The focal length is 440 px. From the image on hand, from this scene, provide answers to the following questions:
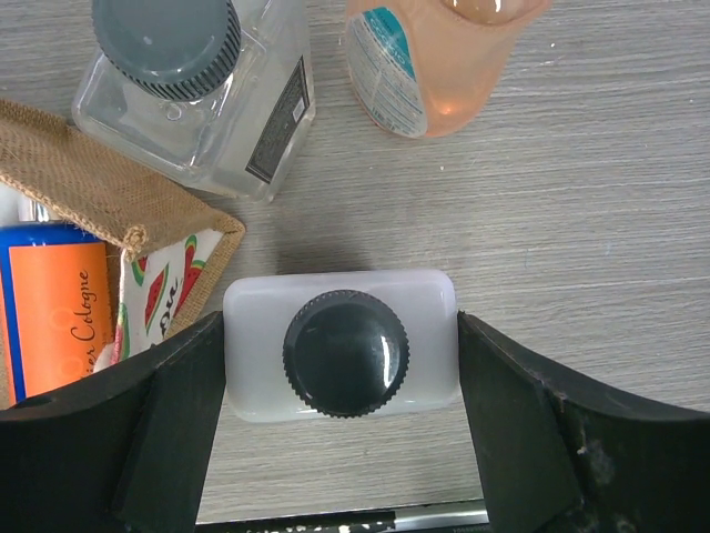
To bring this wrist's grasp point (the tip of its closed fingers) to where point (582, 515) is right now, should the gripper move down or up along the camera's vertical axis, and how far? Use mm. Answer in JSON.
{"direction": "down", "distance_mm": 23}

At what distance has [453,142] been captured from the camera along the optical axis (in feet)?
0.95

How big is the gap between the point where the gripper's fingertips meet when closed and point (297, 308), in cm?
2.1

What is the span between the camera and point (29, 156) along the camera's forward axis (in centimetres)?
16.2

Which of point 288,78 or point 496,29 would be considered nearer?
point 496,29

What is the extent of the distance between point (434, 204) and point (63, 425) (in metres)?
0.26

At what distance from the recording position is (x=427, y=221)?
0.968 ft

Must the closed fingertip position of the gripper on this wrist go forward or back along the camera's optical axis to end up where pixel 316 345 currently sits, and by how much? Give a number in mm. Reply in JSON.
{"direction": "back", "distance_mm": 32}

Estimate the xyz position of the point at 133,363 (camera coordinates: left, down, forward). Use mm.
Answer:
(49, 21, 98)

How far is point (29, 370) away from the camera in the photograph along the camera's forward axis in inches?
9.36

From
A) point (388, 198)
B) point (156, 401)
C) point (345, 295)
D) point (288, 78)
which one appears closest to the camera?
point (156, 401)

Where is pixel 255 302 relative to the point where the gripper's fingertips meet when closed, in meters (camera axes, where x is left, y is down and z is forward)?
(0.027, -0.008, -0.015)

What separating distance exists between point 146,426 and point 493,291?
0.844ft

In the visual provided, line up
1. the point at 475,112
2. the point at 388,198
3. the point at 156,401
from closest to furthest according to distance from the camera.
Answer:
1. the point at 156,401
2. the point at 475,112
3. the point at 388,198

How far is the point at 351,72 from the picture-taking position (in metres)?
0.26

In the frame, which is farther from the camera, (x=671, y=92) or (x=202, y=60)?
(x=671, y=92)

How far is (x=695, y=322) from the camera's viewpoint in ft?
1.02

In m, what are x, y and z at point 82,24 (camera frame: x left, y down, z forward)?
(0.169, -0.156, 0.273)

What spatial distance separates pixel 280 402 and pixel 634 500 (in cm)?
9.6

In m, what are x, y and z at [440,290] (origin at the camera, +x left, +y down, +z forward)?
(-0.029, 0.006, 0.137)

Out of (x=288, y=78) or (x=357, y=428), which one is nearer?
(x=288, y=78)

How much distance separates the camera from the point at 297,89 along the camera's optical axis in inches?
7.57

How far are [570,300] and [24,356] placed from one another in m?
0.34

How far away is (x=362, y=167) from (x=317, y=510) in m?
0.24

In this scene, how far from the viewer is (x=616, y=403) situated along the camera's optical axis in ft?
0.24

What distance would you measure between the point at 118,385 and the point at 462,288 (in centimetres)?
24.9

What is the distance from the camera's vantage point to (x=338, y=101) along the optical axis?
0.28 metres
